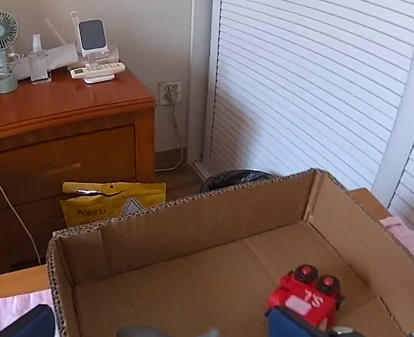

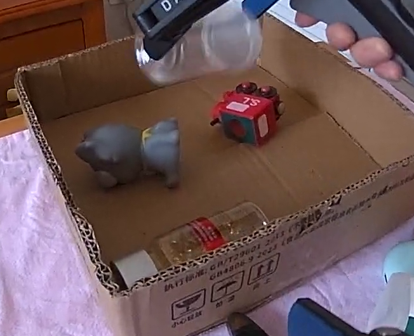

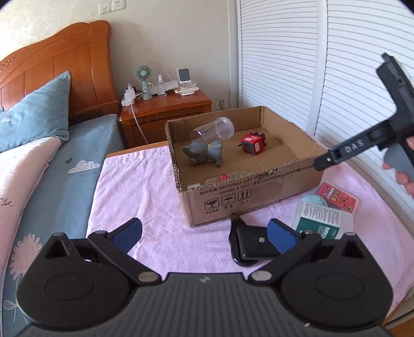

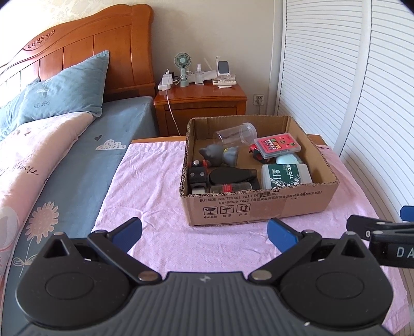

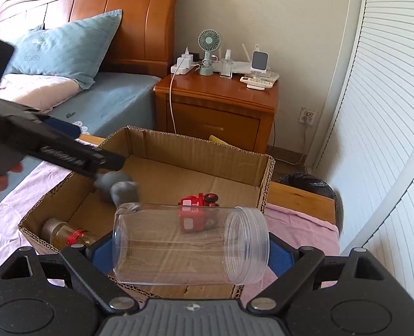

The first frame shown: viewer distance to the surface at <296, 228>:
0.356 m
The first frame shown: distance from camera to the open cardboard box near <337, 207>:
0.321 m
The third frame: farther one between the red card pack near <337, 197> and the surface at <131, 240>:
the red card pack near <337, 197>
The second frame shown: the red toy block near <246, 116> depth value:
0.367 m
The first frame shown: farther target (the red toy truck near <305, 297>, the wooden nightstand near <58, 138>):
the wooden nightstand
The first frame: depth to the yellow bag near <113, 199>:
0.817 m
